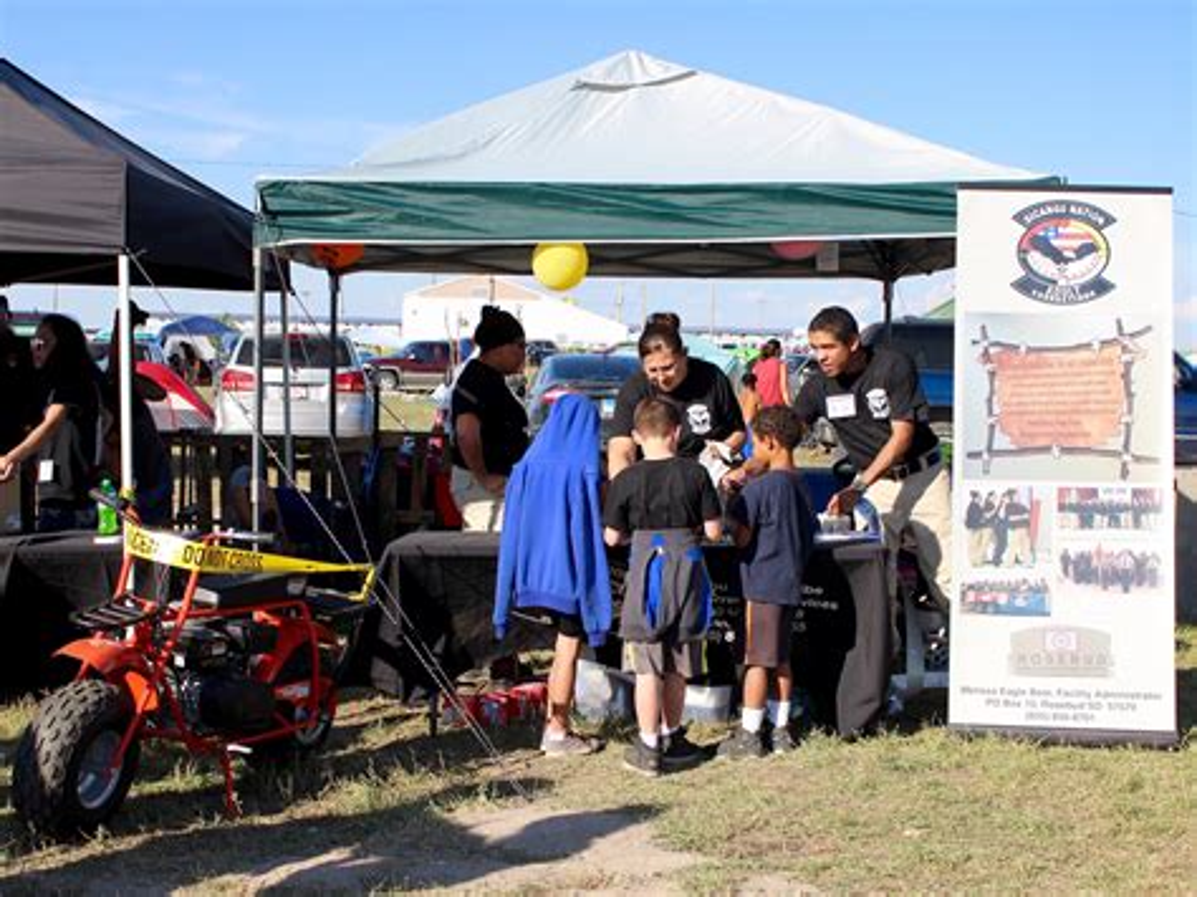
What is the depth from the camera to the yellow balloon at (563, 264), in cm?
697.3
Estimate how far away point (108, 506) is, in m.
6.605
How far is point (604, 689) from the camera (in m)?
6.305
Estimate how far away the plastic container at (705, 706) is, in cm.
624.6
